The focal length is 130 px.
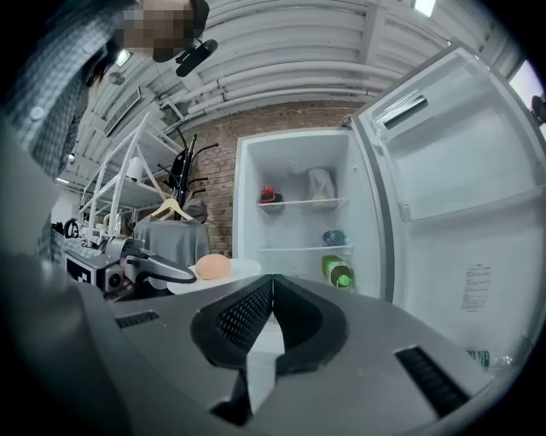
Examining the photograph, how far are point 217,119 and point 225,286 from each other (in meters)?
1.842

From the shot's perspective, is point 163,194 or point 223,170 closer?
point 163,194

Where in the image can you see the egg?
(212, 266)

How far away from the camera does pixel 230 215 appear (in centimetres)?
103.0

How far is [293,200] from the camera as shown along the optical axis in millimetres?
822

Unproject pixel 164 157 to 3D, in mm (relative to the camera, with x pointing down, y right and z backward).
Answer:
(-594, -1108, -1005)

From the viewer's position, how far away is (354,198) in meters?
0.457

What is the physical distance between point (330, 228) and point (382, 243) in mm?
476

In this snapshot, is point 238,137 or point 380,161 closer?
point 380,161

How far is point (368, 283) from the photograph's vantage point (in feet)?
1.154

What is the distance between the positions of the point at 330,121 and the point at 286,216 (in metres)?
1.042

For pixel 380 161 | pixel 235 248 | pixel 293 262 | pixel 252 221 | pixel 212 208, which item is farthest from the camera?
pixel 212 208

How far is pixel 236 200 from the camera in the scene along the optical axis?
1.421 feet

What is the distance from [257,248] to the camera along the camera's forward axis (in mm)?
539

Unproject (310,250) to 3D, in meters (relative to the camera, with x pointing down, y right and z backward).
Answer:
(0.216, 0.226, -0.763)

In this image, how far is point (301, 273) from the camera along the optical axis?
753 millimetres

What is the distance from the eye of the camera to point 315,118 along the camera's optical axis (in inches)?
41.36

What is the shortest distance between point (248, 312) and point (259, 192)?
57.5cm
